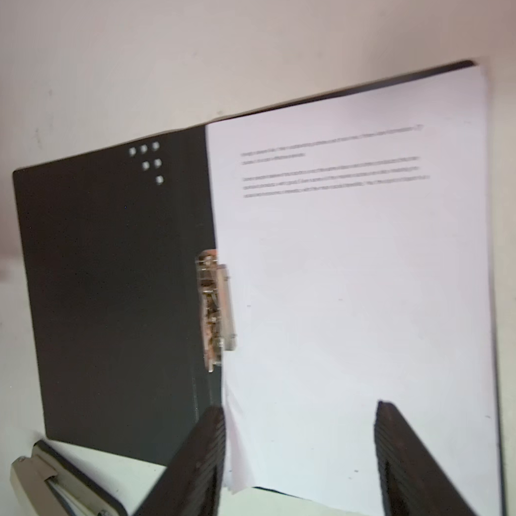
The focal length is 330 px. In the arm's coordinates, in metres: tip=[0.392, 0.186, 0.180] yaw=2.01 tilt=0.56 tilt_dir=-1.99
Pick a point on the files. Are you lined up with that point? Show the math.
Files: at (352, 271)
Spot straight below the gripper: (378, 292)
Gap right in the picture ≈ -0.020 m
Gap up in the picture ≈ 0.014 m
Picture right, in the arm's axes = (cos(yaw), sin(yaw)) = (cos(2.01), sin(2.01)) = (-0.425, 0.905)
Picture up, in the arm's axes = (-sin(yaw), cos(yaw)) = (-0.905, -0.425)
Move = gap right · picture right + gap up · picture up = -0.020 · (-0.425, 0.905) + 0.014 · (-0.905, -0.425) = (-0.004, -0.024) m
Goal = tip + move = (0.392, 0.186) + (-0.004, -0.024) = (0.388, 0.162) m
Distance to move = √((-0.004)² + (-0.024)²) = 0.024 m
Lined up (within 0.02 m)? 0.024 ≥ 0.02, so no
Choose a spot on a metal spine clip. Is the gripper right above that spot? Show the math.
Metal spine clip: at (214, 306)
Spot straight below the gripper: (378, 292)
Gap right in the picture ≈ -0.145 m
Gap up in the picture ≈ -0.024 m
Picture right, in the arm's axes = (cos(yaw), sin(yaw)) = (cos(2.01), sin(2.01)) = (-0.425, 0.905)
Picture up, in the arm's axes = (-sin(yaw), cos(yaw)) = (-0.905, -0.425)
Move = gap right · picture right + gap up · picture up = -0.145 · (-0.425, 0.905) + (-0.024) · (-0.905, -0.425) = (0.083, -0.121) m
Goal = tip + move = (0.392, 0.186) + (0.083, -0.121) = (0.475, 0.065) m
Distance to move = √(0.083² + (-0.121)²) = 0.147 m
Lined up (within 0.02 m)? 0.147 ≥ 0.02, so no
